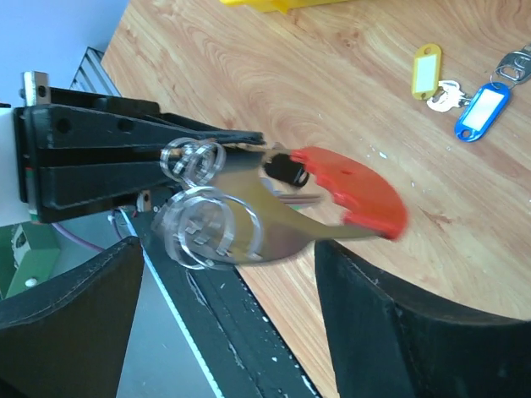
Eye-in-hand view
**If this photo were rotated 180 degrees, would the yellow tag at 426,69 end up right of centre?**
no

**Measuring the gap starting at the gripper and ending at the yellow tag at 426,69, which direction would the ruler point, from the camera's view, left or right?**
right

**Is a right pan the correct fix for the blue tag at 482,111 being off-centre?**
yes

